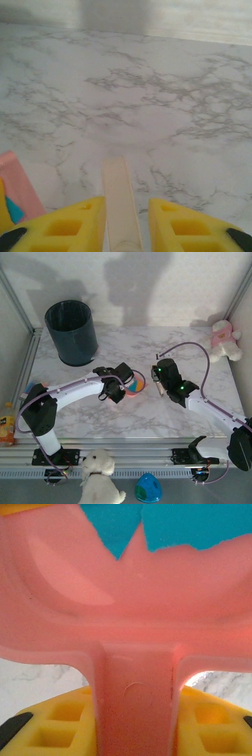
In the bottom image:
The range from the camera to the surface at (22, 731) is 6.5 cm.
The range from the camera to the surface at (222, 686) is 16.3 cm.
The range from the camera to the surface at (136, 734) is 7.3 cm.
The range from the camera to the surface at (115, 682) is 7.1 cm.
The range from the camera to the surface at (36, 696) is 20.1 cm.
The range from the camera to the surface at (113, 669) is 7.0 cm.
